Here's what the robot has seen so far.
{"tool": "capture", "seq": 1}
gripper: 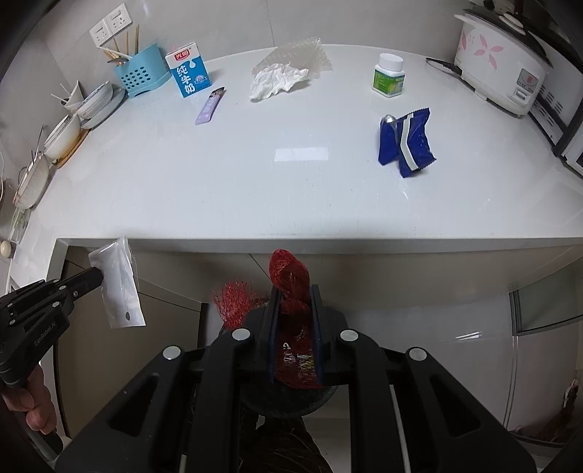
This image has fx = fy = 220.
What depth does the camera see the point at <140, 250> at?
245 millimeters
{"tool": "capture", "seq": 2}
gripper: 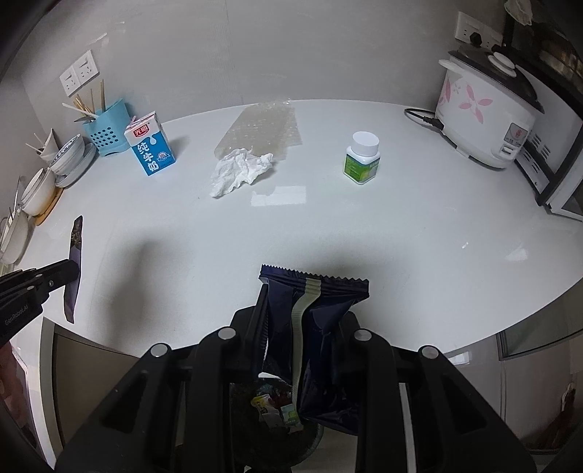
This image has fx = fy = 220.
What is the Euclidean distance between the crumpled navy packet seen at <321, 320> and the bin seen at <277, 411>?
720 millimeters
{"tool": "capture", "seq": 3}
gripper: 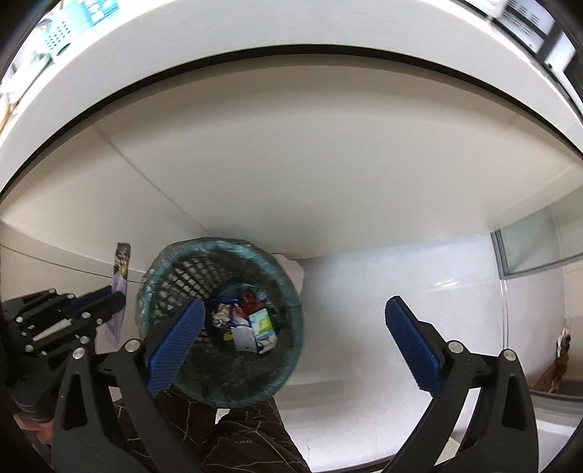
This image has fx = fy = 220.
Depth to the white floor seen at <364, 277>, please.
840 millimeters
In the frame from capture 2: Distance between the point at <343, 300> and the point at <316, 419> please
58 millimeters
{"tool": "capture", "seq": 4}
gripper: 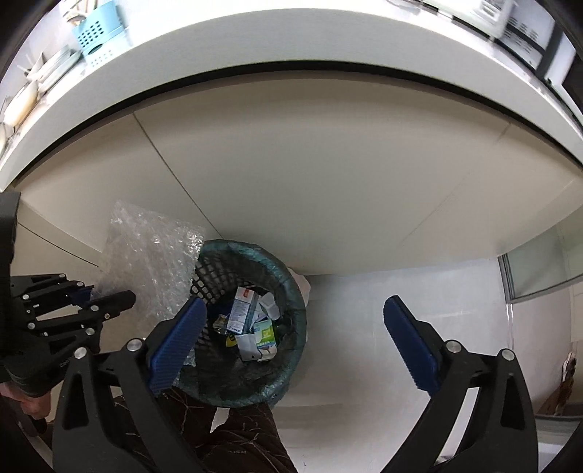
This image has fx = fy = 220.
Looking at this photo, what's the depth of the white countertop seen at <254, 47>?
96 millimeters
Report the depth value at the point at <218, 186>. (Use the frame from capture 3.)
234 millimeters
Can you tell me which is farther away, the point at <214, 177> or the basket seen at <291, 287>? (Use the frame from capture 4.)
The basket seen at <291, 287>
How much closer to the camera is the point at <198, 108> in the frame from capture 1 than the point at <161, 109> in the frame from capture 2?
123 millimeters
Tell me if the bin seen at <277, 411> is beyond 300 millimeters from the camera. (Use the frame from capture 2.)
Yep
